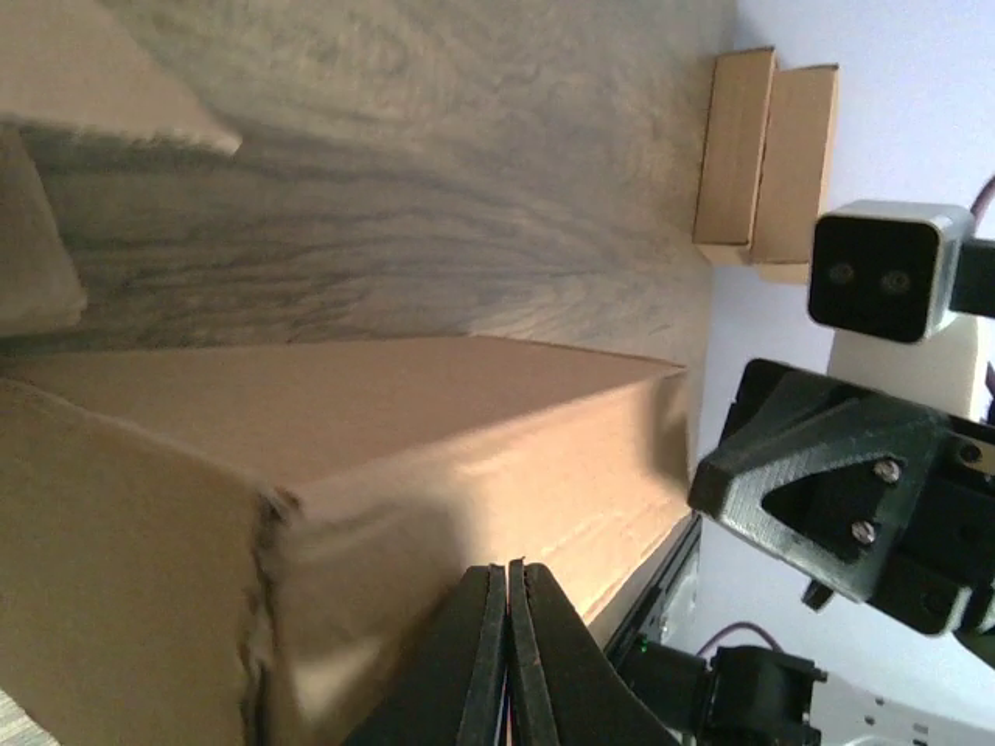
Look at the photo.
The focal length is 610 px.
Query: If the cardboard near <743, 73> were slid sideways to the nearer side edge of the photo, which edge would it reach, left or right?
Result: Right.
Query: Where would the box near <240, 527> land, bottom or top, once the image is given a quarter-turn clockwise?
Result: Top.
